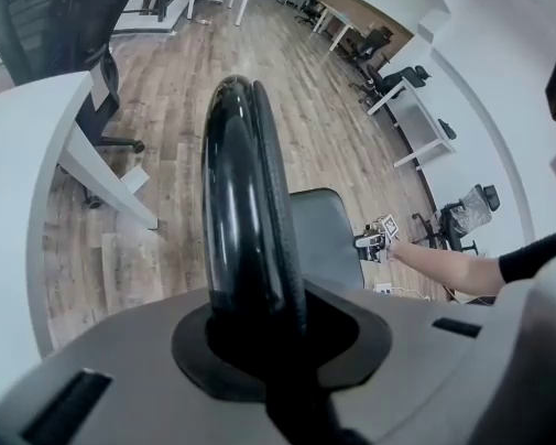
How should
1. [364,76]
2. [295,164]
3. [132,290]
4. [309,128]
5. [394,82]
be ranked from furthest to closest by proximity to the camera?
[364,76]
[394,82]
[309,128]
[295,164]
[132,290]

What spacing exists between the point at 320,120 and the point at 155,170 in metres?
1.504

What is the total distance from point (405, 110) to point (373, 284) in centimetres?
308.7

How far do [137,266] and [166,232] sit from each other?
212 millimetres

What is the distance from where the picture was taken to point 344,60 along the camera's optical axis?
2433mm

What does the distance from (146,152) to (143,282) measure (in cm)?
68.5

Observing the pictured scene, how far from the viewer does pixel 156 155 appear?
75.5 cm

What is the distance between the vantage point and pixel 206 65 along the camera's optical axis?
101.0cm

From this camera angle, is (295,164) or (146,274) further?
(295,164)

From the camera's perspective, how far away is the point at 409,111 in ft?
6.912

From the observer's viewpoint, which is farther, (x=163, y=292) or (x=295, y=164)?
(x=295, y=164)

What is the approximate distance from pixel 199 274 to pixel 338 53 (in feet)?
15.487

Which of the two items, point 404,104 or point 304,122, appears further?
point 404,104

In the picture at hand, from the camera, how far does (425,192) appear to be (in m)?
2.195

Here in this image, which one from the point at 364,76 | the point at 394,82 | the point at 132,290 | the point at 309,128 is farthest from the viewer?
the point at 364,76

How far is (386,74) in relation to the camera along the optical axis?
2.063 metres

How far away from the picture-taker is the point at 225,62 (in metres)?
1.100

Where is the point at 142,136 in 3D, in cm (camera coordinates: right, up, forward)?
(-80.4, 48.1, 72.5)

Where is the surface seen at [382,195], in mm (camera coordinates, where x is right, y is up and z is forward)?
(1111, 259, 1573)

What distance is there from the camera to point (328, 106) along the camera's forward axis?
5.173 feet

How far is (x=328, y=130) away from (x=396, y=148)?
1536mm

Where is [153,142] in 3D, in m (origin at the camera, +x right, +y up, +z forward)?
(-0.728, 0.440, 0.753)

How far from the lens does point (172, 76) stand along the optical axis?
856 mm
